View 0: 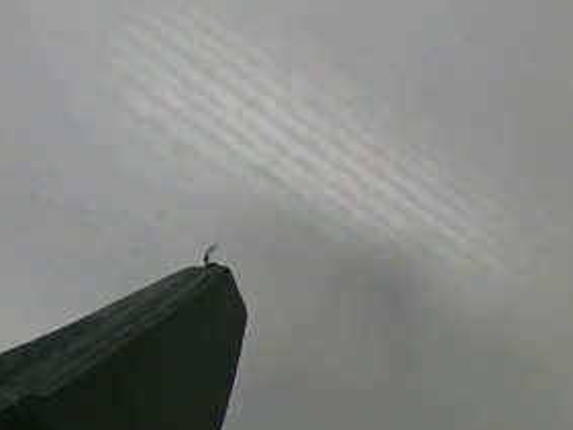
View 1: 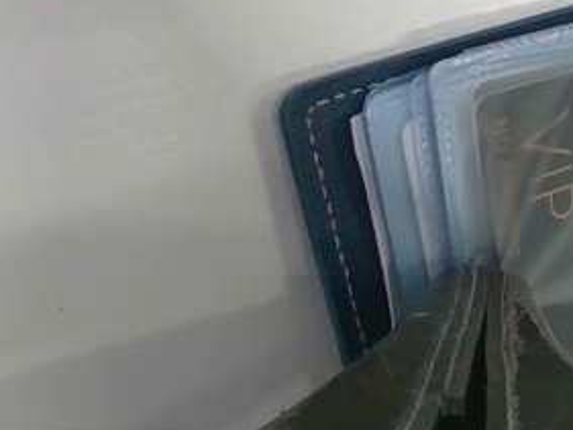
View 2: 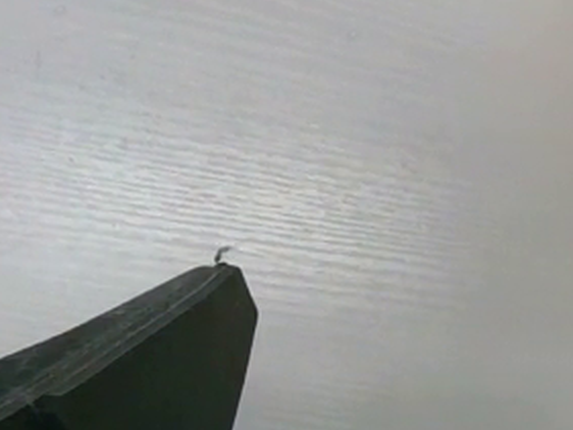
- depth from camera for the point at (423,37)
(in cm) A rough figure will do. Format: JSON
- {"result_cm": 32}
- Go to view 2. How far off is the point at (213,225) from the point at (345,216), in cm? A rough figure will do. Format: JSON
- {"result_cm": 4}
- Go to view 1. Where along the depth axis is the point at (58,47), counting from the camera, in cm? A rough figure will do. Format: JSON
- {"result_cm": 13}
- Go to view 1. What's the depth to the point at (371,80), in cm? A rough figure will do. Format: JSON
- {"result_cm": 14}
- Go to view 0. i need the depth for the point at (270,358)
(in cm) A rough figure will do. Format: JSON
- {"result_cm": 30}
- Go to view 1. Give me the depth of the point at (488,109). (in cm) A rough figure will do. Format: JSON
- {"result_cm": 14}
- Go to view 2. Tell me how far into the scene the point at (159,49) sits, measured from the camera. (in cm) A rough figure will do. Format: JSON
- {"result_cm": 32}
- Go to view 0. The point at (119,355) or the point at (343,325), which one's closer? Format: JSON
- {"result": "point at (119,355)"}
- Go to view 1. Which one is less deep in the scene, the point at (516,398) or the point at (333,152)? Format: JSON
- {"result": "point at (516,398)"}
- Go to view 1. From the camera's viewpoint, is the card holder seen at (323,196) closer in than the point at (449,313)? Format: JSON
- {"result": false}
